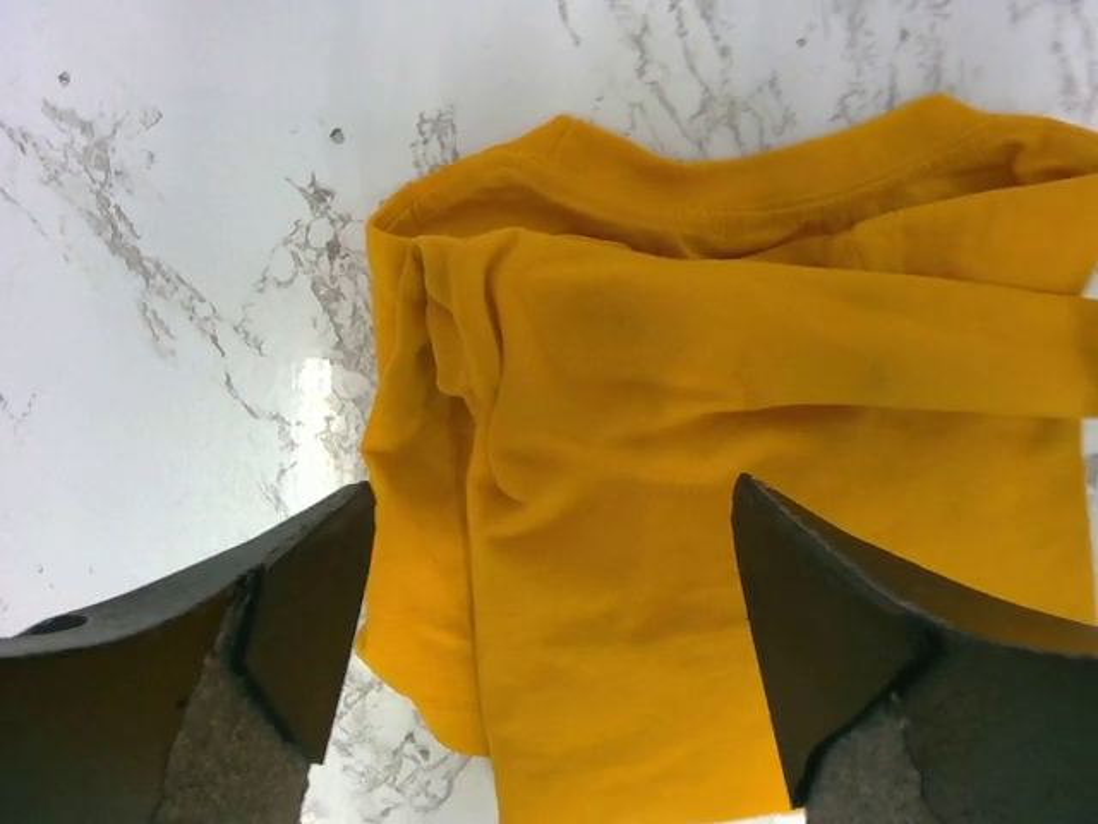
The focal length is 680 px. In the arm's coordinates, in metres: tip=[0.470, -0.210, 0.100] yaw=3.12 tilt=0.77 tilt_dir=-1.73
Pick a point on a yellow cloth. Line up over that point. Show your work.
Yellow cloth: pixel (848, 318)
Going straight down, the gripper lands at: (536, 469)
Error right in the picture ≈ 0.089 m
Error up in the picture ≈ 0.041 m
Picture right, in the arm's axes = (cos(yaw), sin(yaw)) = (cos(3.12), sin(3.12)) = (-1.000, 0.022)
Picture up, in the arm's axes = (-sin(yaw), cos(yaw)) = (-0.022, -1.000)
Move = error right · picture right + error up · picture up = 0.089 · (-1.000, 0.022) + 0.041 · (-0.022, -1.000) = (-0.090, -0.039) m
Goal = tip + move = (0.470, -0.210) + (-0.090, -0.039) = (0.380, -0.249) m
Distance to move = √((-0.090)² + (-0.039)²) = 0.098 m
Already lined up (within 0.02 m)? 0.098 ≥ 0.02, so no
